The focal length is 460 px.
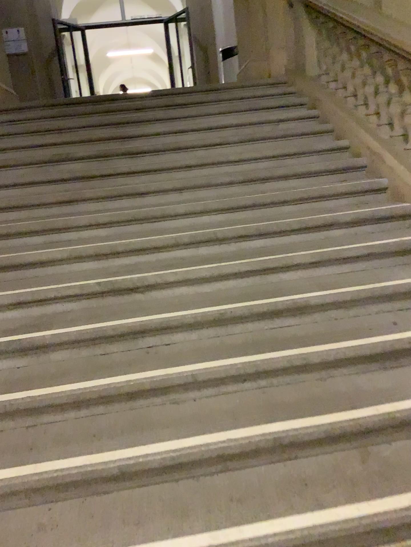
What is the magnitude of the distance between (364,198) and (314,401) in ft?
5.68

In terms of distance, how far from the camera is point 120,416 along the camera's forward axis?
1.96 meters

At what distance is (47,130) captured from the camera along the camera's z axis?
4.39m

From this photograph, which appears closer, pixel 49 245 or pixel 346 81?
pixel 49 245

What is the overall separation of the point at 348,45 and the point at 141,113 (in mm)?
2074

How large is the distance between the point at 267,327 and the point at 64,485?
116 centimetres

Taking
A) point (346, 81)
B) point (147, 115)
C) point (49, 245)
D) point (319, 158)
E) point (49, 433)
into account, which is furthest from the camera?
point (147, 115)

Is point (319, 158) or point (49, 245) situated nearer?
point (49, 245)

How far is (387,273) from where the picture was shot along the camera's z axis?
2.53 meters

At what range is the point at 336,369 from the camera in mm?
2104

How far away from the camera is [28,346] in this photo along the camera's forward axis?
2252 millimetres

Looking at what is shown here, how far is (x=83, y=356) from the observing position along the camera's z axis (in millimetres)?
2186

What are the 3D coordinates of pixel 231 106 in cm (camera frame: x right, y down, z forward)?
(27, -163, 461)

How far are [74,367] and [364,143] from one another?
2755mm

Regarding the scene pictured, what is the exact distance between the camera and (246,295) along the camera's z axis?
98.4 inches

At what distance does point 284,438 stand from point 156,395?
0.60 meters

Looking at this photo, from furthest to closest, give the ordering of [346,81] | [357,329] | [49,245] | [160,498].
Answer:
[346,81], [49,245], [357,329], [160,498]

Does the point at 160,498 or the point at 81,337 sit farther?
the point at 81,337

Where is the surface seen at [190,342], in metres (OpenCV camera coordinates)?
(-0.07, 0.37, 2.25)

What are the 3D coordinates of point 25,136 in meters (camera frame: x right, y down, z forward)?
(-1.67, -1.22, 4.25)

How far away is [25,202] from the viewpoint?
3.29 meters

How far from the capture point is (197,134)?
4.17 m

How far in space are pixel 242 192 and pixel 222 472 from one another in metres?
2.12
